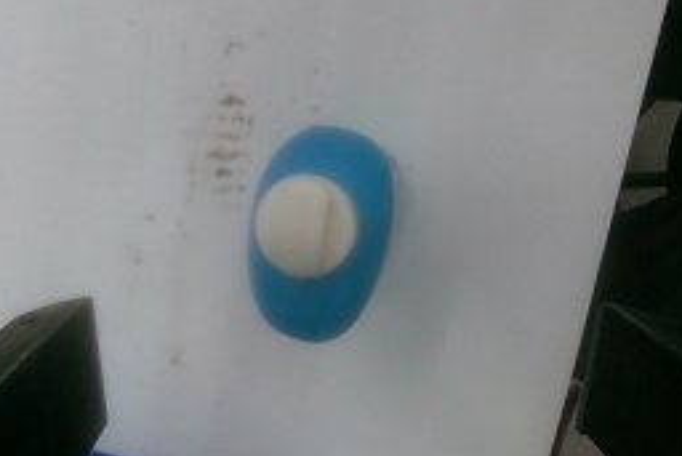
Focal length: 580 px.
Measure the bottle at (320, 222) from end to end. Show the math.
Real span ≈ 8.2 cm
Edges: (312, 341), (328, 125)
Span in the image = √((328 − 312)² + (341 − 125)²) = 217 px
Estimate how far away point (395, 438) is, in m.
0.39
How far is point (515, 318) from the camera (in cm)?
35.9
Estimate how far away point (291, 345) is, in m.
0.39
